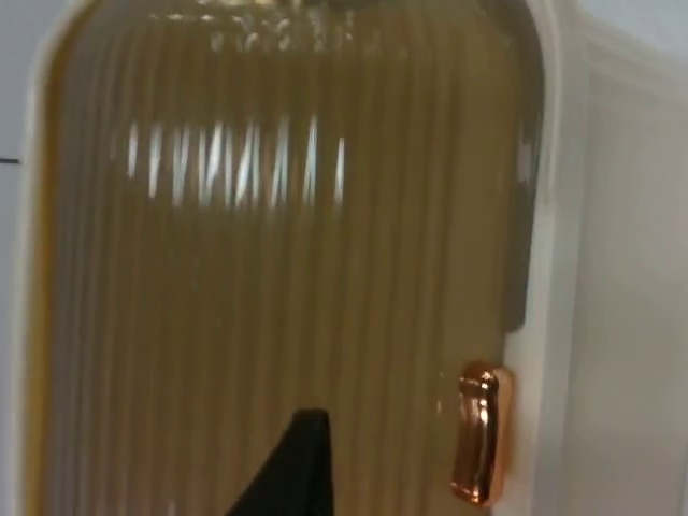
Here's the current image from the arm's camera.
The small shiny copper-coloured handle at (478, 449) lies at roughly 22.3 cm from the camera.
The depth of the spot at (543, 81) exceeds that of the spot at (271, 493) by 13.9 cm.
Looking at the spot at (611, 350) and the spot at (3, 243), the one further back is the spot at (3, 243).
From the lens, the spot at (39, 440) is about 26.4 cm away.
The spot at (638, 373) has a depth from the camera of 29.5 cm.
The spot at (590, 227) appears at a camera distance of 28.4 cm.
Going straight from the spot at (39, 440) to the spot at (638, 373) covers 25.4 cm.
